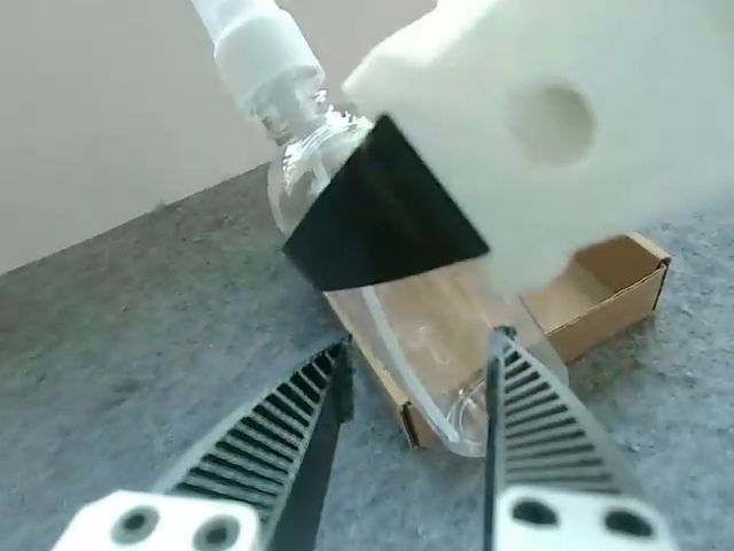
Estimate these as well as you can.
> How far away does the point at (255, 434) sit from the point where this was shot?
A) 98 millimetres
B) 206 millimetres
A
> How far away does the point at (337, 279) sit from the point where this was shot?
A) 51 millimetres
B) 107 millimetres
B
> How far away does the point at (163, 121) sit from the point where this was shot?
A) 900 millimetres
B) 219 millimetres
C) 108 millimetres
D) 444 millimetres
D
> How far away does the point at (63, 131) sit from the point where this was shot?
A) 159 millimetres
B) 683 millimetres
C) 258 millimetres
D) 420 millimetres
D
